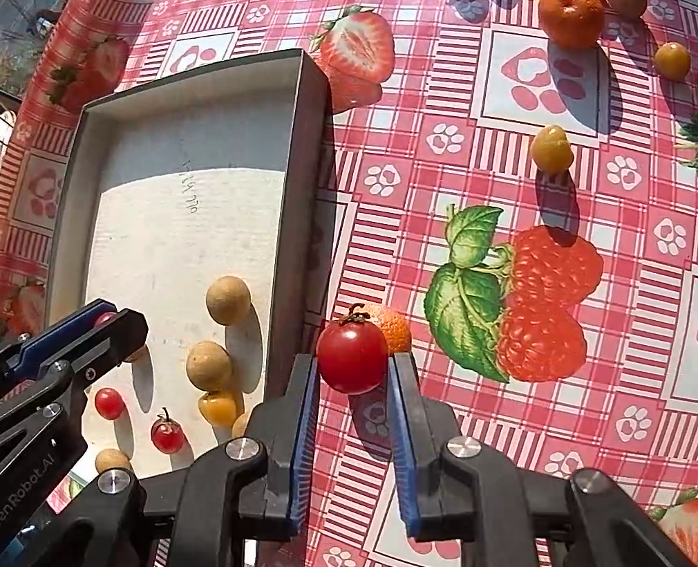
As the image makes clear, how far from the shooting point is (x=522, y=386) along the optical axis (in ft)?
0.61

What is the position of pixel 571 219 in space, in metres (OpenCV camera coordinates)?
(0.109, -0.030, 0.186)

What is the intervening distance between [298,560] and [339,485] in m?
0.06

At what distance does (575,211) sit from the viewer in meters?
0.19

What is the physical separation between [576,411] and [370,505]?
116 mm

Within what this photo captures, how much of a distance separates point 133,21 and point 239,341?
32.8 cm

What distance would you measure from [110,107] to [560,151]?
1.021 ft

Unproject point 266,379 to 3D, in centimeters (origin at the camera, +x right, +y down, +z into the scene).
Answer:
(-3.9, 4.5, 19.5)

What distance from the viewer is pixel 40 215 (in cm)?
30.6

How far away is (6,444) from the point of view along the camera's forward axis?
9.0 centimetres

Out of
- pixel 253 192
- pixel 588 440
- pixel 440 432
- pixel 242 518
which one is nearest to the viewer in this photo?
pixel 242 518

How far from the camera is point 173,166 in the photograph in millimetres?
267

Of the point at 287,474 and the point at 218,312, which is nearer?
the point at 287,474

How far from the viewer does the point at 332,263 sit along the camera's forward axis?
22.6 centimetres

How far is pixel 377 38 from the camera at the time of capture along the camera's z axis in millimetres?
230

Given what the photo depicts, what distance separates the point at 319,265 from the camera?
22.8 cm

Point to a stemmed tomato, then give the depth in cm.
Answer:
(352,355), 12.0 cm
